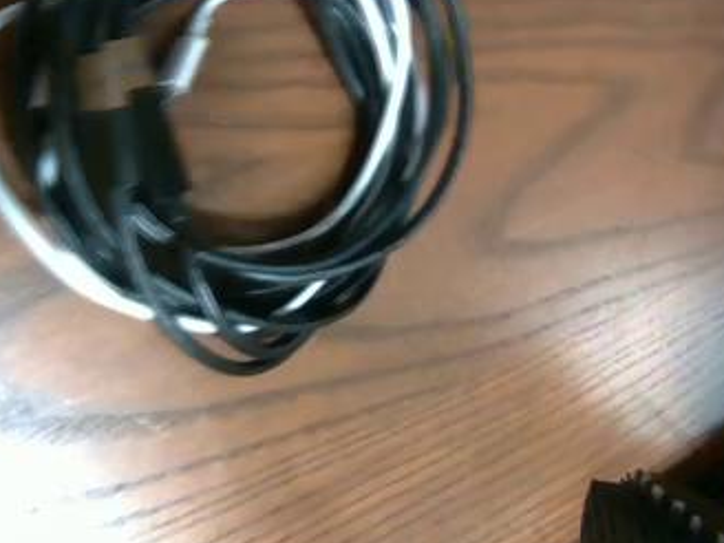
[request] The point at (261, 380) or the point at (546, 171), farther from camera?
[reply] Farther: the point at (546, 171)
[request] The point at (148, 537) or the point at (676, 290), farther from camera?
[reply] Farther: the point at (676, 290)
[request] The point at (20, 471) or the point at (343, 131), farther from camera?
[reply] Farther: the point at (343, 131)
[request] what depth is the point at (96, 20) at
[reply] Around 15.4 cm.
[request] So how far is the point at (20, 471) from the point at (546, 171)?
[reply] About 21.7 cm apart.
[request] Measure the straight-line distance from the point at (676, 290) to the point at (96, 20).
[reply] The distance is about 30.0 cm.
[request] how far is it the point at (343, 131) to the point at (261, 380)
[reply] Estimated: 8.3 cm.
